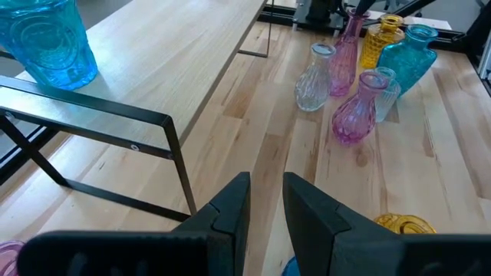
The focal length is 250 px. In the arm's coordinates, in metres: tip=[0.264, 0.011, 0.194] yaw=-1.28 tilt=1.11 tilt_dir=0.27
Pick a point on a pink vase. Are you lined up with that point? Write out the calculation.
Pink vase: at (354, 117)
Spot straight below the gripper: below the image
Gap right in the image ≈ 0.150 m
Gap up in the image ≈ 0.211 m
Image right, in the arm's axes = (cos(yaw), sin(yaw)) = (cos(-1.28), sin(-1.28)) = (0.287, -0.958)
Image up, in the arm's axes = (-sin(yaw), cos(yaw)) = (0.958, 0.287)
Move = gap right × image right + gap up × image up = 0.150 × (0.287, -0.958) + 0.211 × (0.958, 0.287) = (0.245, -0.083) m
Goal = tip + move = (0.264, 0.011) + (0.245, -0.083) = (0.509, -0.072) m
Distance to move = √(0.245² + (-0.083)²) = 0.259 m
Lined up (within 0.02 m)? 0.259 ≥ 0.02, so no
